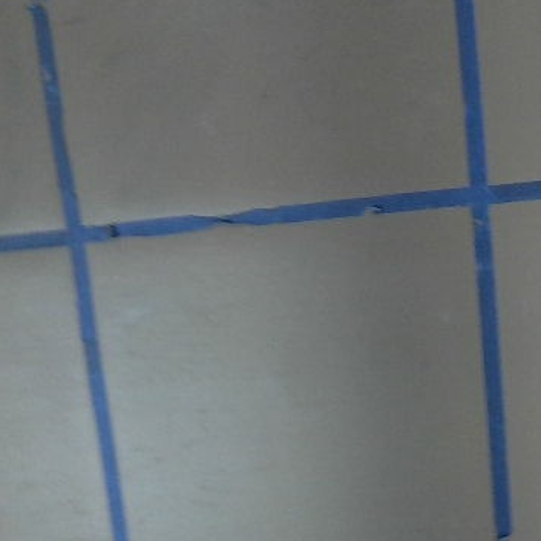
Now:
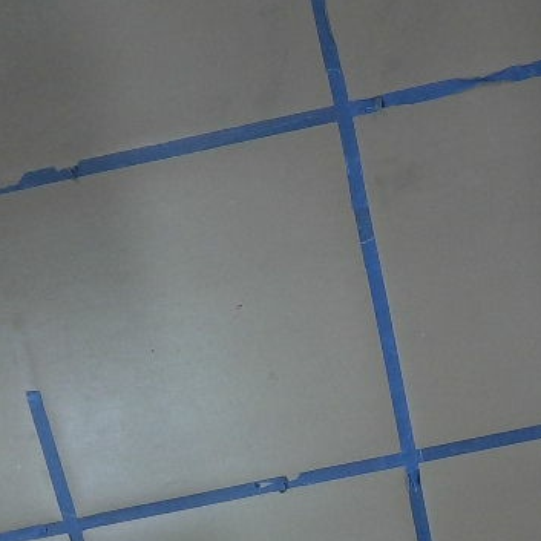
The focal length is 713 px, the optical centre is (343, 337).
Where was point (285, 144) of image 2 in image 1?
[16, 265]
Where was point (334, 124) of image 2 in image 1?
[65, 248]
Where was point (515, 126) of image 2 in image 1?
[256, 274]
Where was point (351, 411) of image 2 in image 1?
out of view
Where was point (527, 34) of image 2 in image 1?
[274, 176]
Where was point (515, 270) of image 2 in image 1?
[250, 430]
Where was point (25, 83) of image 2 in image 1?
out of view
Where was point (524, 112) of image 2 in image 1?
[267, 260]
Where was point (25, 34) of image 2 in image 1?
out of view
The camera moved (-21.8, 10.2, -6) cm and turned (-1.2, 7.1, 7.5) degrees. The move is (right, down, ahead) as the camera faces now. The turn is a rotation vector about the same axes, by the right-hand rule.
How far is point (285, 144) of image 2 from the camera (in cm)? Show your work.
Same point in image 1: (16, 265)
Lens distortion: small
With the camera's turn undone = (16, 265) rotated by (1.2, -7.1, -7.5) degrees = (-107, 297)
Disparity in x = -107 - 285 = -392 px
Pixels from centre = -107 - 343 = -450 px
Depth = (focal length * move right - pixels from centre * move ahead) / disparity = (713 * (-21.8) - (-450) * (-6)) / (-392) = (-15543.4 - 2700) / (-392) = -18243.4 / (-392) = 46.5 cm
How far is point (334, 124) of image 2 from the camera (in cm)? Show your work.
Same point in image 1: (65, 248)
Lens distortion: small
With the camera's turn undone = (65, 248) rotated by (1.2, -7.1, -7.5) degrees = (-54, 272)
Disparity in x = -54 - 334 = -388 px
Pixels from centre = -54 - 343 = -397 px
Depth = (focal length * move right - pixels from centre * move ahead) / disparity = (713 * (-21.8) - (-397) * (-6)) / (-388) = (-15543.4 - 2382) / (-388) = -17925.4 / (-388) = 46.2 cm
